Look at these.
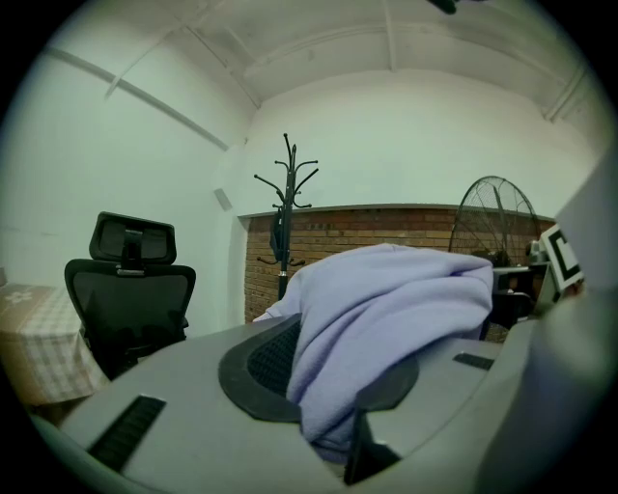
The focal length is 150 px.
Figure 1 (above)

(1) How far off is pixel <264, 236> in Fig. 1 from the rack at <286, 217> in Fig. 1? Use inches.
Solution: 26.7
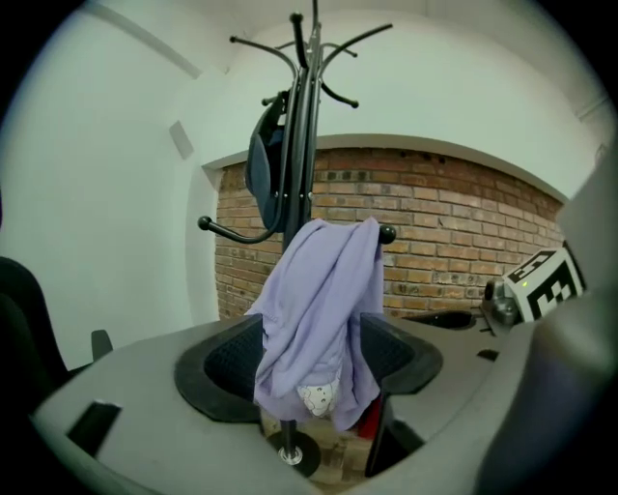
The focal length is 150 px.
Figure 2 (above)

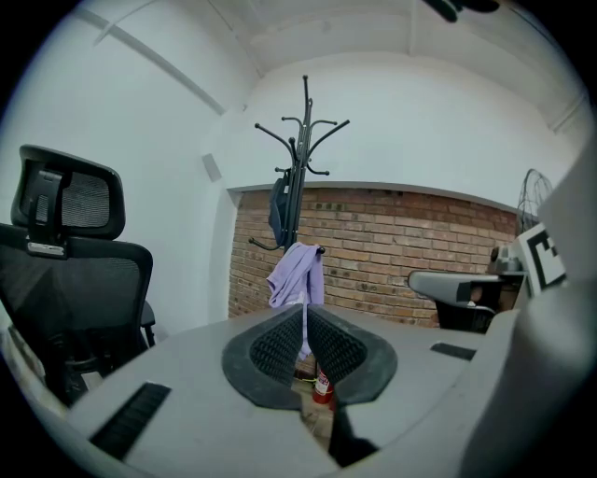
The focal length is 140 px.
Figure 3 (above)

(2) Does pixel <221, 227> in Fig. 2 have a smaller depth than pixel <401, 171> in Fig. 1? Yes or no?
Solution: yes
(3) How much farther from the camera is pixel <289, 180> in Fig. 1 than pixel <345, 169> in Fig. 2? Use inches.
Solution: 6.6
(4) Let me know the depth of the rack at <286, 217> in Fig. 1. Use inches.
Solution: 29.3
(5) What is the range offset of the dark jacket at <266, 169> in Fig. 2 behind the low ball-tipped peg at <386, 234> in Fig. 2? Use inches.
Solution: 1.5
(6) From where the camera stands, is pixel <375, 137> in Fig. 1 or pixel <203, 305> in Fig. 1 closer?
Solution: pixel <375, 137> in Fig. 1
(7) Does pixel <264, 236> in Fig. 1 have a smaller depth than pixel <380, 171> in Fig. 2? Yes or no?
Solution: no
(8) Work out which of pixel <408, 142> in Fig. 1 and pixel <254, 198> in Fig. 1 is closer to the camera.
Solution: pixel <408, 142> in Fig. 1
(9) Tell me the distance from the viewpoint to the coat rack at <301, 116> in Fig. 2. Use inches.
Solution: 7.5
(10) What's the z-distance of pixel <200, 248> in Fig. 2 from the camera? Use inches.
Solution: 29.6
